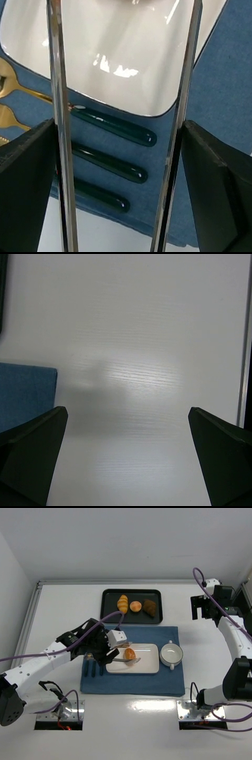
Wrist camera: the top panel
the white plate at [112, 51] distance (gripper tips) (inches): 3.9
